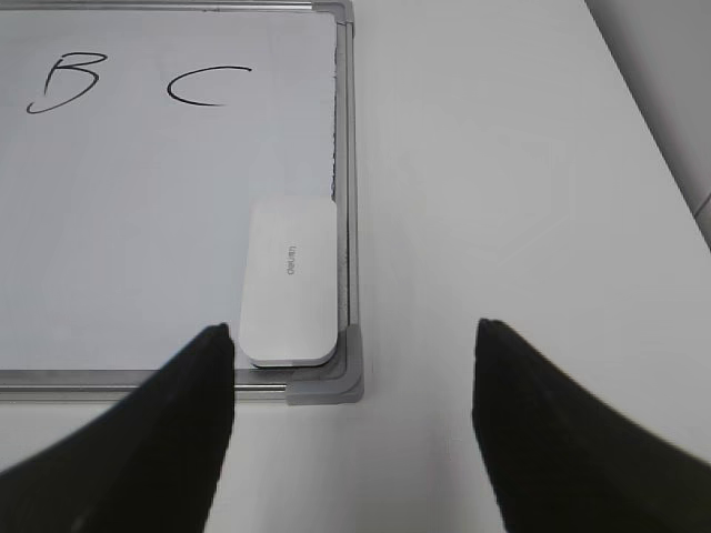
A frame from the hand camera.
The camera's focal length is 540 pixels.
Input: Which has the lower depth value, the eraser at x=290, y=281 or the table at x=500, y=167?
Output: eraser
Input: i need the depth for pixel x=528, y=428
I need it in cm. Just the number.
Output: 9.1
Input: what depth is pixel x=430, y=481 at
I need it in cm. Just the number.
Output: 31.4
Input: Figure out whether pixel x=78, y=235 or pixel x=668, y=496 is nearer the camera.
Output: pixel x=668, y=496
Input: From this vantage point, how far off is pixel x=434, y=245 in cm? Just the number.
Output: 41.9
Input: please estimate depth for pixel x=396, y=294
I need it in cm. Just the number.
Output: 39.0
